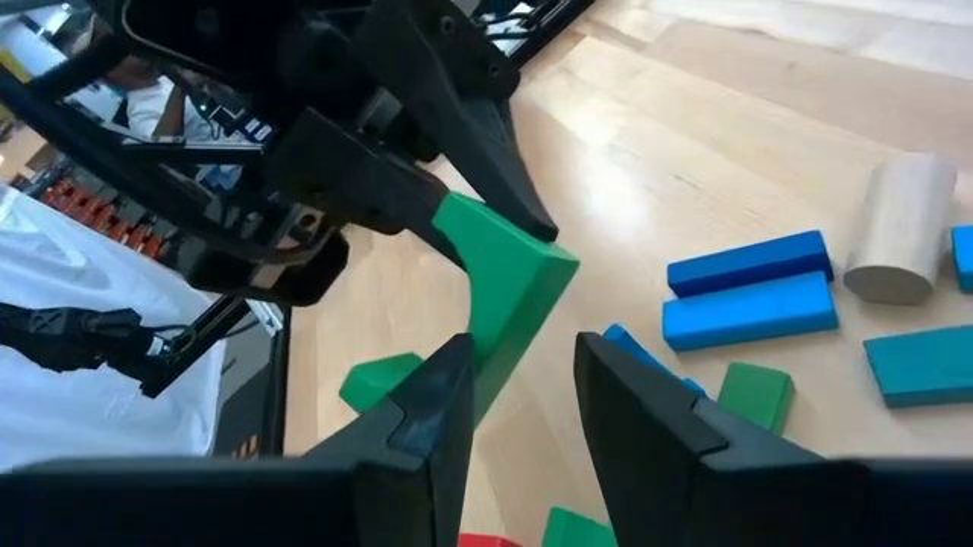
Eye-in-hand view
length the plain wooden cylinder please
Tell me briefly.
Physically, the plain wooden cylinder is about 0.068 metres in length.
